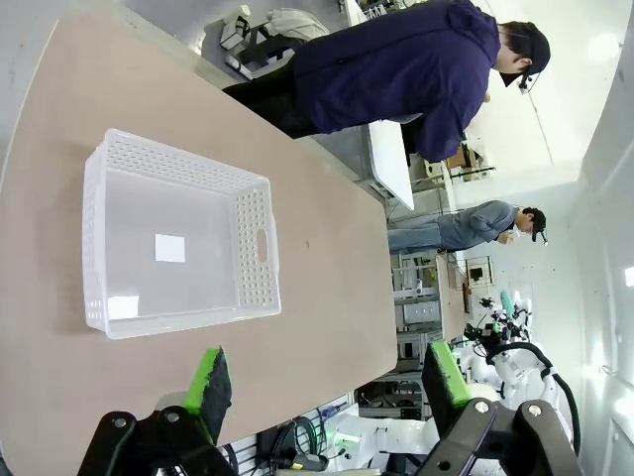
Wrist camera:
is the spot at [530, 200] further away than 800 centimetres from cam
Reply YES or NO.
NO

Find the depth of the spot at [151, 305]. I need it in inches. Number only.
16.3

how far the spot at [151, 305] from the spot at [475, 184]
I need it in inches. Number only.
165.0

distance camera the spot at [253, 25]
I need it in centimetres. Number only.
201.1

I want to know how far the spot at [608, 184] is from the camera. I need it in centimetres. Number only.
263.3

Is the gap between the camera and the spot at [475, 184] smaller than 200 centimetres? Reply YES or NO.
NO

